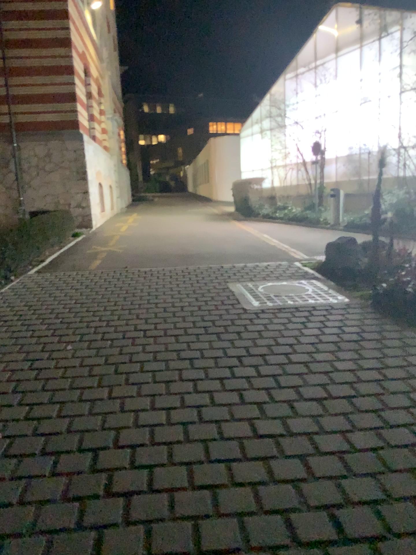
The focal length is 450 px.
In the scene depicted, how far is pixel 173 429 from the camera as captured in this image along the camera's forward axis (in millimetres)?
2676

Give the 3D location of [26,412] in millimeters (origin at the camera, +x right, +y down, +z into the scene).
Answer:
(-1169, 907, 2932)

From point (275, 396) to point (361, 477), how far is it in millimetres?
905

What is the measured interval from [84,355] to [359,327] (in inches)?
102

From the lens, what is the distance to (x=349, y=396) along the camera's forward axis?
3021mm

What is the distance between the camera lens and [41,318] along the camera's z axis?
193 inches

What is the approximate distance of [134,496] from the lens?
2105 mm

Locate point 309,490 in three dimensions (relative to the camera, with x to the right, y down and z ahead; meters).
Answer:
(0.48, 1.02, 2.13)

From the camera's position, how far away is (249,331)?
435 cm

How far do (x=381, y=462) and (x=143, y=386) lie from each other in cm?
164

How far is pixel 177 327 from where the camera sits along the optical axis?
4.52m

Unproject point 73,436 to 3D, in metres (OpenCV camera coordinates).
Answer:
(-0.77, 0.95, 2.63)

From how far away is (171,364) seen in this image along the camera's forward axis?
363 centimetres

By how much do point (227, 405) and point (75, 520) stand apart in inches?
48.4

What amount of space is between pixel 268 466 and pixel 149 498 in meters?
0.63

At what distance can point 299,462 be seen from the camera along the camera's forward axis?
2346mm

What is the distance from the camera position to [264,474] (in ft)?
7.38
